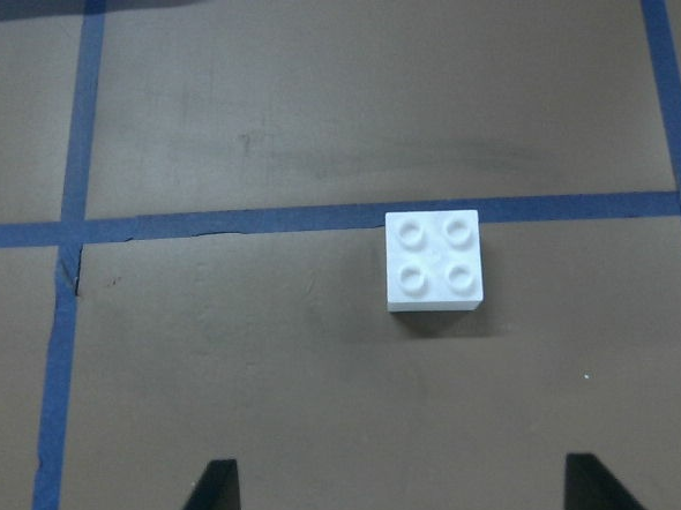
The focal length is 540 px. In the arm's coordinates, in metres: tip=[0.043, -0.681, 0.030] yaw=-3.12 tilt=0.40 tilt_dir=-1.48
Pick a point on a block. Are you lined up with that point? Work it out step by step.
Block: at (434, 262)
Where the gripper would land: (396, 465)
Gap right in the image: about 0.015 m
Gap up in the image: about 0.066 m
Image right, in the arm's axes = (cos(yaw), sin(yaw)) = (cos(-3.12), sin(-3.12)) = (-1.000, -0.022)
Image up, in the arm's axes = (-sin(yaw), cos(yaw)) = (0.022, -1.000)
Move = gap right * image right + gap up * image up = 0.015 * (-1.000, -0.022) + 0.066 * (0.022, -1.000) = (-0.014, -0.066) m
New position = tip + move = (0.043, -0.681) + (-0.014, -0.066) = (0.029, -0.747) m
Distance to move = sqrt((-0.014)^2 + (-0.066)^2) = 0.067 m
Lined up (within 0.02 m)? 0.067 >= 0.02, so no
